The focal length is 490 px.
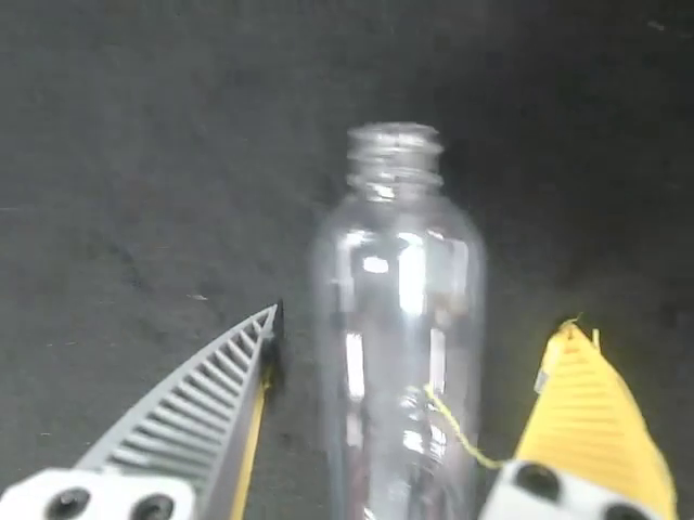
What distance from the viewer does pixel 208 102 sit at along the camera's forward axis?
14.6cm

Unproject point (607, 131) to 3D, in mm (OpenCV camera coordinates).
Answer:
(68, -31, 124)

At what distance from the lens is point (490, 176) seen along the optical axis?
13.3cm

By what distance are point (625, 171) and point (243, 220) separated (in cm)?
10.7

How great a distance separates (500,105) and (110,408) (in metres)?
0.18

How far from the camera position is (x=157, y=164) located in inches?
6.17

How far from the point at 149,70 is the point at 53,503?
121mm

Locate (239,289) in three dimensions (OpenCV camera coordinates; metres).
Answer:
(-0.032, 0.012, 0.164)

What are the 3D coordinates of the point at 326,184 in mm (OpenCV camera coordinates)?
(-2, -20, 144)

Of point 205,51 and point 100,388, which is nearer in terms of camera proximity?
point 205,51

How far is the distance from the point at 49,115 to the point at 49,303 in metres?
0.07

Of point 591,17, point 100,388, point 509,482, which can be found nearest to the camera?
point 509,482

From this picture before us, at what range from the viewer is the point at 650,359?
0.454ft

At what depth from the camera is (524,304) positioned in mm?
142

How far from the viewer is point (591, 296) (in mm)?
137

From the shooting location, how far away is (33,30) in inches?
6.08

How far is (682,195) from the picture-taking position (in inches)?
4.89

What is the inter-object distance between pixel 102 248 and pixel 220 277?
4.5 centimetres

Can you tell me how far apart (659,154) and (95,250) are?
17.4cm

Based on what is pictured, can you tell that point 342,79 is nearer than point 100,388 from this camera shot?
Yes

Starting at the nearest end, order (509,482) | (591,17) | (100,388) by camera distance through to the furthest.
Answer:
(509,482) < (591,17) < (100,388)

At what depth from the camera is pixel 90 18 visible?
148 millimetres
